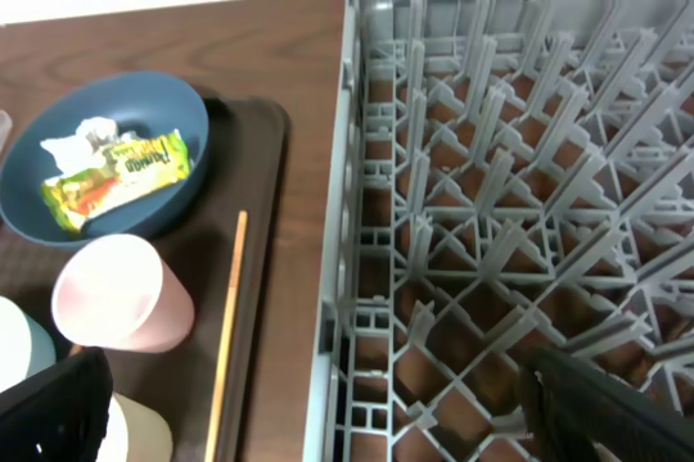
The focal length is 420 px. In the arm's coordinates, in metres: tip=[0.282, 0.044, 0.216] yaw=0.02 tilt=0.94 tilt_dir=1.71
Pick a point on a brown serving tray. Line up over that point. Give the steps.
Brown serving tray: pixel (166, 379)
Where the gripper would land: (360, 432)
Gap right in the picture ≈ -0.149 m
Gap up in the picture ≈ 0.038 m
Picture right, in the arm's axes = (cos(yaw), sin(yaw)) = (cos(0.02), sin(0.02)) = (1.000, 0.020)
Picture up, in the arm's axes = (-sin(yaw), cos(yaw)) = (-0.020, 1.000)
Move = gap right * picture right + gap up * picture up = -0.149 * (1.000, 0.020) + 0.038 * (-0.020, 1.000) = (-0.150, 0.035) m
Goal = tip + move = (0.282, 0.044) + (-0.150, 0.035) = (0.132, 0.079) m
Length of the move = sqrt((-0.150)^2 + 0.035^2) = 0.154 m
Lined up before moving (within 0.02 m)? 0.154 >= 0.02, so no
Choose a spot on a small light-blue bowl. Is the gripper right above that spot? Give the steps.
Small light-blue bowl: pixel (152, 103)
Where the gripper would land: (360, 432)
Gap right in the picture ≈ -0.195 m
Gap up in the picture ≈ 0.304 m
Picture right, in the arm's axes = (cos(yaw), sin(yaw)) = (cos(0.02), sin(0.02)) = (1.000, 0.020)
Picture up, in the arm's axes = (-sin(yaw), cos(yaw)) = (-0.020, 1.000)
Move = gap right * picture right + gap up * picture up = -0.195 * (1.000, 0.020) + 0.304 * (-0.020, 1.000) = (-0.201, 0.300) m
Goal = tip + move = (0.282, 0.044) + (-0.201, 0.300) = (0.081, 0.344) m
Length of the move = sqrt((-0.201)^2 + 0.300^2) = 0.361 m
Lined up (within 0.02 m)? 0.361 >= 0.02, so no
